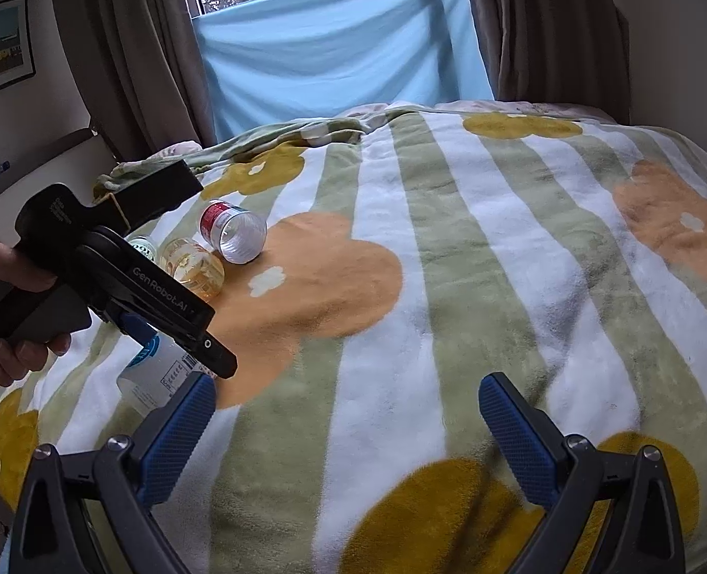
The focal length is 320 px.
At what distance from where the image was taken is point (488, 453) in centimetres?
13.5

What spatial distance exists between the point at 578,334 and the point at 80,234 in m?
0.317

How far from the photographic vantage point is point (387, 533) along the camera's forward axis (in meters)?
0.116

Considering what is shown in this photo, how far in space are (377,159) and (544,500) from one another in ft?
1.757

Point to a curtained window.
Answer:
(335, 41)

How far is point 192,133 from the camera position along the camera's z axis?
95.8 cm

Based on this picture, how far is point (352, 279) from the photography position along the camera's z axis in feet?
0.940

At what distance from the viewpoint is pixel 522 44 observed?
0.659 meters

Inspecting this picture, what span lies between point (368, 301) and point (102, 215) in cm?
20.5

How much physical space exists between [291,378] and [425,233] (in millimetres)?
204

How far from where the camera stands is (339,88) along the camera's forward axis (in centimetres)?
99.4

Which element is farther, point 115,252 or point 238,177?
point 238,177

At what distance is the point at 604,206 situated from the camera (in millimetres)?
280

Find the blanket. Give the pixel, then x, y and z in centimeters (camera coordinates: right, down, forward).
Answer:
(446, 270), at (8.3, -1.4, 27.1)

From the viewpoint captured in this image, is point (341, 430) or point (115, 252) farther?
point (341, 430)

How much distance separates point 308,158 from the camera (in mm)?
586

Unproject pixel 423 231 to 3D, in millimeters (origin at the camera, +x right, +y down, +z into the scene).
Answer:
(75, -59, 330)

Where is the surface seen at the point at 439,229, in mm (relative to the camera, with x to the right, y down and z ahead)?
(93, -62, 328)

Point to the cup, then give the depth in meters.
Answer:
(156, 372), 0.182 meters

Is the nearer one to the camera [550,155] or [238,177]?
[550,155]
